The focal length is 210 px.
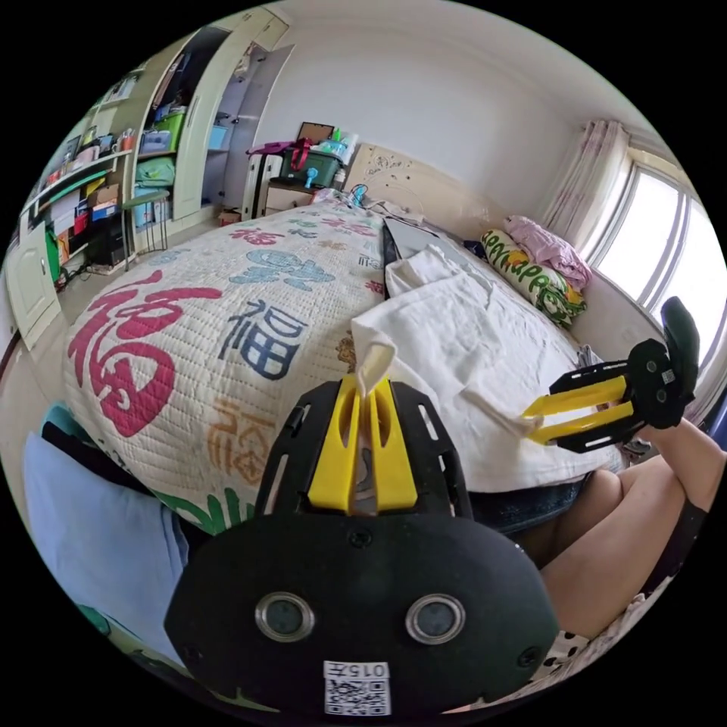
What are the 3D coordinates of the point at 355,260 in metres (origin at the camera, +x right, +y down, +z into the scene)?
(-0.029, -0.265, 0.474)

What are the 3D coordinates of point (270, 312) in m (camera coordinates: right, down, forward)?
(-0.118, -0.071, 0.238)

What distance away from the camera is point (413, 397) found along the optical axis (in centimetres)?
10.1

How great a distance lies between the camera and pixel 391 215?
5.306 feet

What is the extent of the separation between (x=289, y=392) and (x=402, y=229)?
1.271 m

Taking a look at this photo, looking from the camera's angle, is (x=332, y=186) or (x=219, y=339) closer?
(x=219, y=339)

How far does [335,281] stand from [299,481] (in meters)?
0.373

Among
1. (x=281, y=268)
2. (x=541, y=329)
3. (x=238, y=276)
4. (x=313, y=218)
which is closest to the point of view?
(x=238, y=276)

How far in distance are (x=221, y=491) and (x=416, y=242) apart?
1080mm

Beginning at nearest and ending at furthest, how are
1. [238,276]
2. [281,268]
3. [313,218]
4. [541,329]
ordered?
[238,276] → [281,268] → [541,329] → [313,218]

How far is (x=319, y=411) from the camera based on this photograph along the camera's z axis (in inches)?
3.68

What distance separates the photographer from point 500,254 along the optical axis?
153.5 centimetres

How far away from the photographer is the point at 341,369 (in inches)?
8.94

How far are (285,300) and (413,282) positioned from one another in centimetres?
28.0

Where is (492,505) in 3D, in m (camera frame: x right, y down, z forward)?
(0.136, 0.146, 0.180)

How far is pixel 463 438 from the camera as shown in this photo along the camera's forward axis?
20.6 cm

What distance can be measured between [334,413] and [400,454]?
3.5cm

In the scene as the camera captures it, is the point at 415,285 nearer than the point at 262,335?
No

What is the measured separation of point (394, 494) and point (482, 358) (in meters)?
0.314

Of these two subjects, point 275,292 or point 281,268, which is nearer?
point 275,292

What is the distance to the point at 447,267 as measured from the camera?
0.647 meters

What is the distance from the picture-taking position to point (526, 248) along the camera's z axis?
51.17 inches

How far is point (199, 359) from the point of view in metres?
0.168
